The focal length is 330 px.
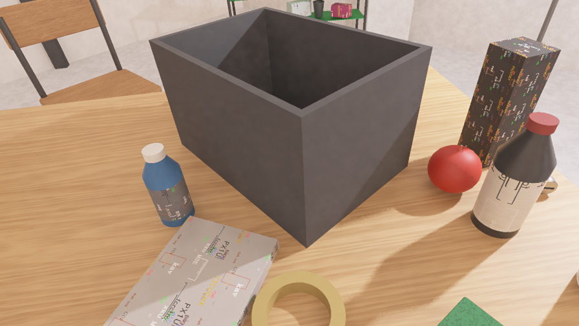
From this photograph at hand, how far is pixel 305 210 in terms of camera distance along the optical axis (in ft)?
1.42

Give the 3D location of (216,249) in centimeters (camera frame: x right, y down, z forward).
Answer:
(-10.2, 12.0, 46.4)

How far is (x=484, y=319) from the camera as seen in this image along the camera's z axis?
0.35 meters

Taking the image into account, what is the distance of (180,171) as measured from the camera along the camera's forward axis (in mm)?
495

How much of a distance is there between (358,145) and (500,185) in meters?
0.19

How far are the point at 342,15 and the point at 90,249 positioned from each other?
2.12 meters

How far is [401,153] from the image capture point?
0.57m

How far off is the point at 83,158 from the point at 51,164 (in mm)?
61

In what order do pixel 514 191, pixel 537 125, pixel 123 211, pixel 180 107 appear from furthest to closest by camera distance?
1. pixel 180 107
2. pixel 123 211
3. pixel 514 191
4. pixel 537 125

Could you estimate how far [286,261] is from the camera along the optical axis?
0.47 metres

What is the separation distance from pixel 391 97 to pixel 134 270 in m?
0.43

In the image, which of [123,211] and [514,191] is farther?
[123,211]

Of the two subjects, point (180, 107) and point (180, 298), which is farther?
point (180, 107)

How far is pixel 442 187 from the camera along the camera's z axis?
1.735 ft

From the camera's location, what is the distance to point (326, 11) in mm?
2328

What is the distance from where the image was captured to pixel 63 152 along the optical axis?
712 millimetres

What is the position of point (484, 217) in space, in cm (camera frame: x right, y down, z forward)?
(27.8, 7.7, 47.2)

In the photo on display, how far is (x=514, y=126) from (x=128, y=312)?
2.079ft

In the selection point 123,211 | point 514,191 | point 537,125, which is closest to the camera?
point 537,125

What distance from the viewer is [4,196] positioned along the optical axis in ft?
2.00

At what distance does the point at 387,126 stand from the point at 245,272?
0.28 m

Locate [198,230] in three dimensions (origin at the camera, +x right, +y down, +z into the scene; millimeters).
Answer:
(-135, 100, 493)
